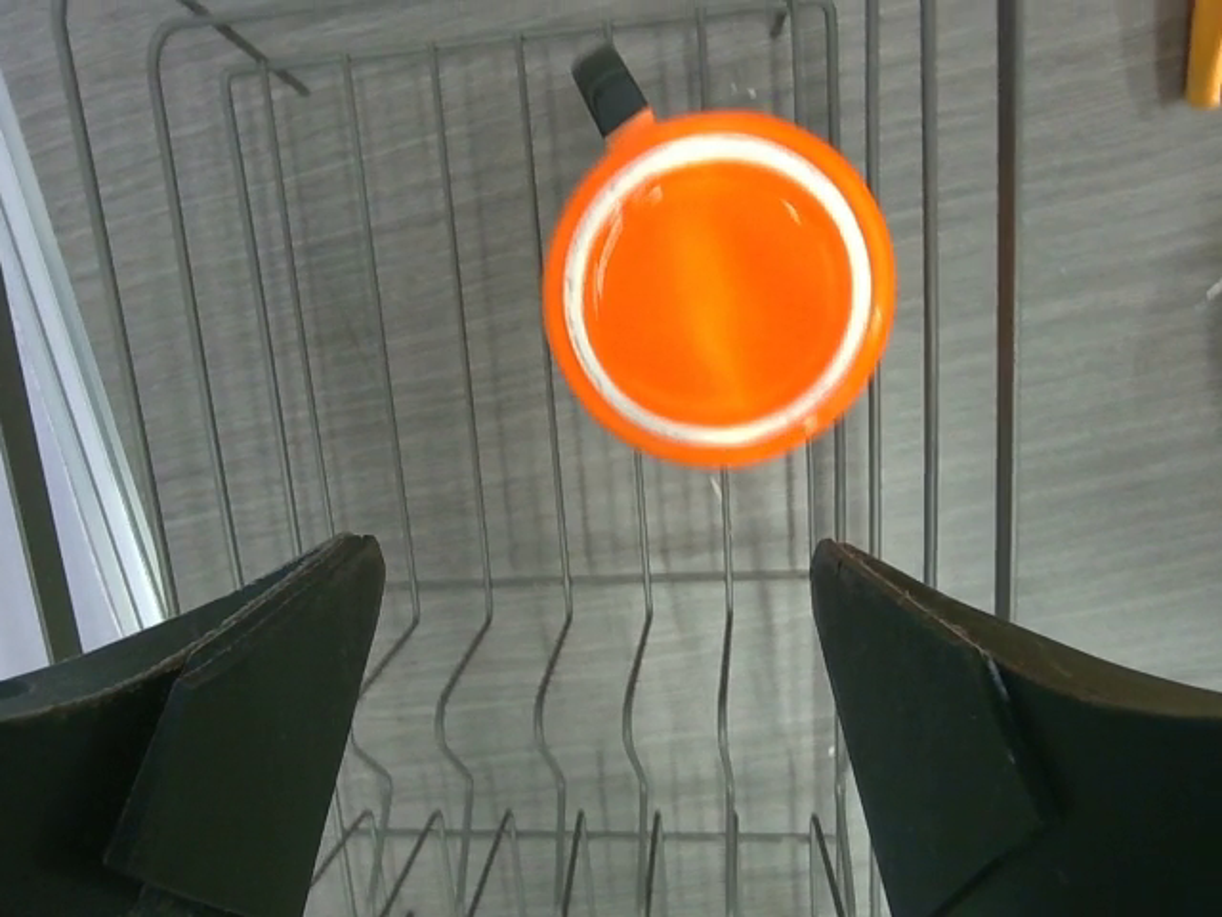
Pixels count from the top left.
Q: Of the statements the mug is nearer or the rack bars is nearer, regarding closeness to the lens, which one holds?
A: The mug is nearer.
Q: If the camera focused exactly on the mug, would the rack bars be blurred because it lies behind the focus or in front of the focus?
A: Behind the focus.
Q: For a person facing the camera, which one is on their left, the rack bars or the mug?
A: The mug.
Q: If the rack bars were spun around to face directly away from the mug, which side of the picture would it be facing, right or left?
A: Left.
